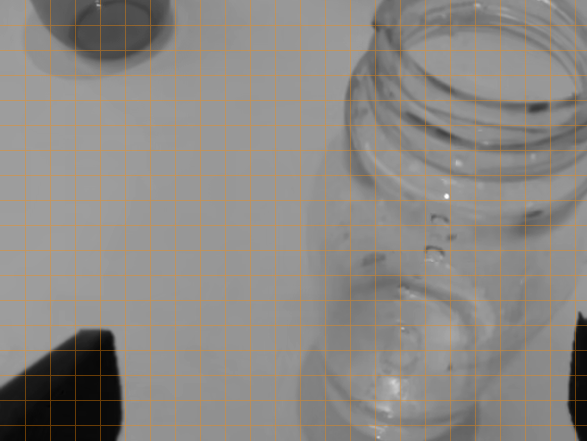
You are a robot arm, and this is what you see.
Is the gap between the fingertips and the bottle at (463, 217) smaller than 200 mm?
Yes
